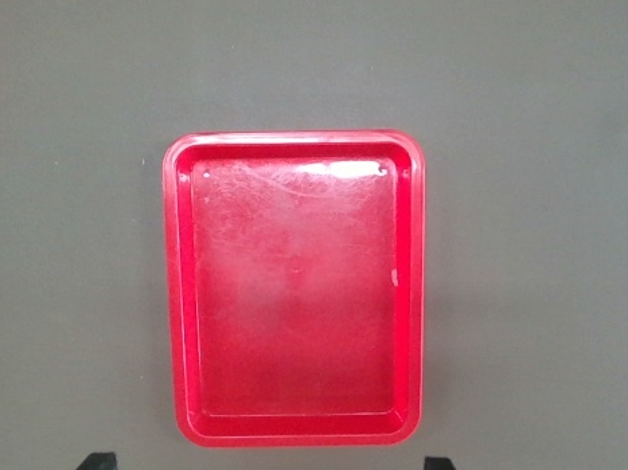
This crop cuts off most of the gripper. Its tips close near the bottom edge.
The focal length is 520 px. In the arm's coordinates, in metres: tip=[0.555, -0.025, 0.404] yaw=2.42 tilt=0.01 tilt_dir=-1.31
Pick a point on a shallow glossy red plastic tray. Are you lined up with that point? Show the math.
Shallow glossy red plastic tray: at (296, 226)
Spot straight below the gripper: (300, 292)
Gap right in the image: about -0.002 m
Gap up in the image: about 0.072 m
Image right, in the arm's axes = (cos(yaw), sin(yaw)) = (cos(2.42), sin(2.42)) = (-0.751, 0.661)
Image up, in the arm's axes = (-sin(yaw), cos(yaw)) = (-0.661, -0.751)
Move = gap right * image right + gap up * image up = -0.002 * (-0.751, 0.661) + 0.072 * (-0.661, -0.751) = (-0.046, -0.055) m
Goal = tip + move = (0.555, -0.025) + (-0.046, -0.055) = (0.509, -0.080) m
Distance to move = sqrt((-0.046)^2 + (-0.055)^2) = 0.072 m
Lined up (within 0.02 m)? 0.072 >= 0.02, so no
